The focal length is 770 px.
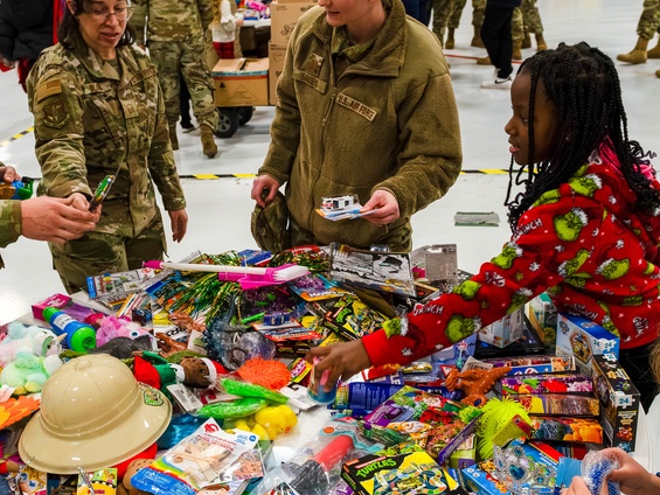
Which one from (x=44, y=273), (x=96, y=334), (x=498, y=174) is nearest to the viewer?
(x=96, y=334)

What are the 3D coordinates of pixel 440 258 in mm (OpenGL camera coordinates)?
(355, -37, -2467)

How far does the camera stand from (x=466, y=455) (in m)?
1.66

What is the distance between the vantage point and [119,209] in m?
2.89

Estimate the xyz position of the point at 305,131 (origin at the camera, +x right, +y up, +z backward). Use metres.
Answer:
(-0.09, 0.41, -2.80)

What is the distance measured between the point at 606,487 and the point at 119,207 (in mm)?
2046

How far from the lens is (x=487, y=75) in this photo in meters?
9.30

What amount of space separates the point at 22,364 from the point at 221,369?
1.68 ft

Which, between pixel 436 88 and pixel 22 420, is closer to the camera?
pixel 22 420

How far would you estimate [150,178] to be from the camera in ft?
10.3

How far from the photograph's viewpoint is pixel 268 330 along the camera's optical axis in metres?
2.15

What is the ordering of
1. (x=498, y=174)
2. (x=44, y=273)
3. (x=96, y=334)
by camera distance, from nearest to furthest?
(x=96, y=334)
(x=44, y=273)
(x=498, y=174)

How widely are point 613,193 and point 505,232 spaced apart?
131 inches

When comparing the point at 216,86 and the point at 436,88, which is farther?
the point at 216,86

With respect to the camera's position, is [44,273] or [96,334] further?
[44,273]

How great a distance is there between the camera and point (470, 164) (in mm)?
6421

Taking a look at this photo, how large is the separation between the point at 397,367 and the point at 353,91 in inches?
40.4

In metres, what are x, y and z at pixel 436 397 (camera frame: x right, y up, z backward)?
(0.26, -0.37, -1.88)

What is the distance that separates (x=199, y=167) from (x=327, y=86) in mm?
4217

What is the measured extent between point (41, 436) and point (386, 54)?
1.60 metres

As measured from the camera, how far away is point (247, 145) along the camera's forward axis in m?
7.31

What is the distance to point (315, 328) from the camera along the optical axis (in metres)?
2.15

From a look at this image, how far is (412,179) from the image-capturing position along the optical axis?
251cm
